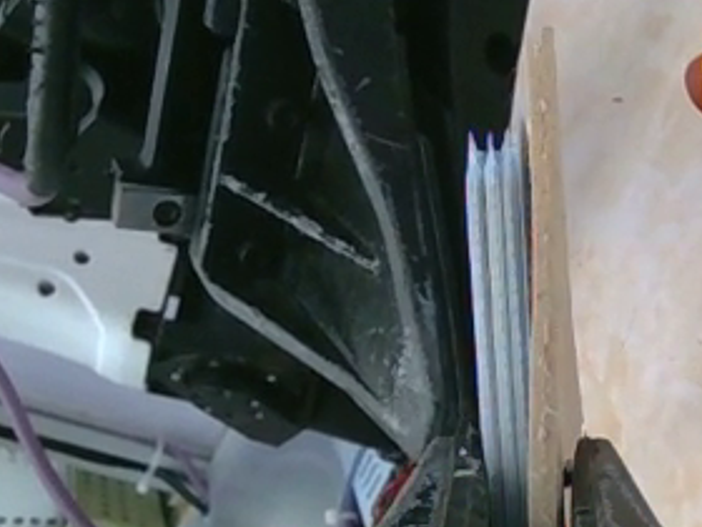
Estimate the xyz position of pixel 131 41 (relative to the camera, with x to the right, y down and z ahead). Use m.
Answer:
(-0.057, -0.060, 0.313)

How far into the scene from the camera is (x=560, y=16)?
0.594 metres

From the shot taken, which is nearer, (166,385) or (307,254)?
(307,254)

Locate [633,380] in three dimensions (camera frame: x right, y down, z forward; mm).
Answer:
(111, 46, 414)

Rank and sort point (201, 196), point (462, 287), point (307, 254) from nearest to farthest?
point (462, 287), point (307, 254), point (201, 196)

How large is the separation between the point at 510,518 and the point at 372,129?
0.311ft

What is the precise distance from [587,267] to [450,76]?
281 mm

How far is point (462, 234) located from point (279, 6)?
57mm

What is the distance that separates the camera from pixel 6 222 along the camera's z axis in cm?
48.0

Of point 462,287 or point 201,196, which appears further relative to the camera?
point 201,196

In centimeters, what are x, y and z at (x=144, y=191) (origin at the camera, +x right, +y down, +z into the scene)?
(-4.1, -1.4, 23.6)

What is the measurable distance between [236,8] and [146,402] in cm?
68.8

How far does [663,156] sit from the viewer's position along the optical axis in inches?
17.74

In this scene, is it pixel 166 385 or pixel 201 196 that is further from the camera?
pixel 166 385

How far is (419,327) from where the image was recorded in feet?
0.593

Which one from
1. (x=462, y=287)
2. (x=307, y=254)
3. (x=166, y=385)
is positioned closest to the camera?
(x=462, y=287)

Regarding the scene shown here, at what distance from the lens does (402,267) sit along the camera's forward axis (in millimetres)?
185

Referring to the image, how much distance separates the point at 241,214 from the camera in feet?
0.741

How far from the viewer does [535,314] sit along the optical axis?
0.123 m

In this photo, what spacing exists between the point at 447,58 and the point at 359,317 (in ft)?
0.179

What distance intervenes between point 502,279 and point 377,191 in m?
0.069

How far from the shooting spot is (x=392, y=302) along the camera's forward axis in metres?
0.187

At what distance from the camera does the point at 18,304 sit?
48.2 cm
